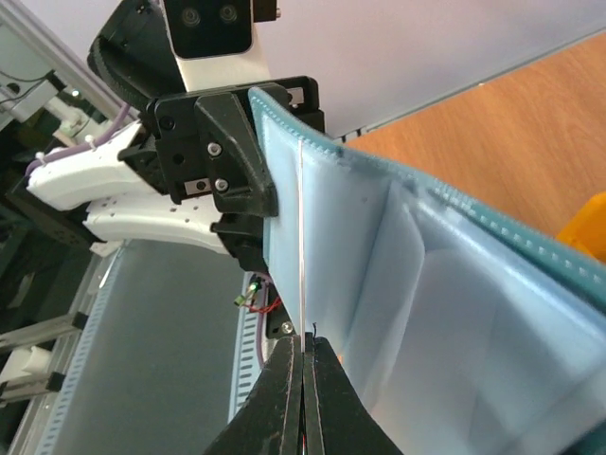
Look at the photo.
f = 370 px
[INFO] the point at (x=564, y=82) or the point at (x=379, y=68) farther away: the point at (x=379, y=68)
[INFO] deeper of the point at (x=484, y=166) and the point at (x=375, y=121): the point at (x=375, y=121)
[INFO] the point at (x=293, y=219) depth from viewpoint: 14.1 centimeters
